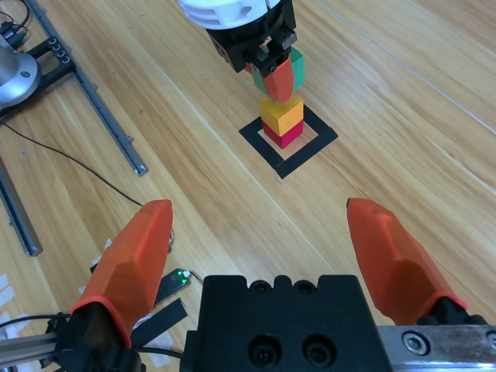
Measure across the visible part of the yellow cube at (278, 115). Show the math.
Physical size ≈ 5.3 cm
Endpoints: (262, 118), (303, 111)
Size in the image = √((303 - 262)² + (118 - 111)²) = 42 px
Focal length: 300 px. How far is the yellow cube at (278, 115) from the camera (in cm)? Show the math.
Distance from the camera = focal length · physical size / size in the image = 300 · 5.3 / 42 = 37.9 cm
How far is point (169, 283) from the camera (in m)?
0.379
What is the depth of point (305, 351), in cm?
6.6
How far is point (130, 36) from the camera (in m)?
0.552
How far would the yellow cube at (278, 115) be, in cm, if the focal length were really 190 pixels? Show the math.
Distance from the camera = focal length · physical size / size in the image = 190 · 5.3 / 42 = 24.0 cm
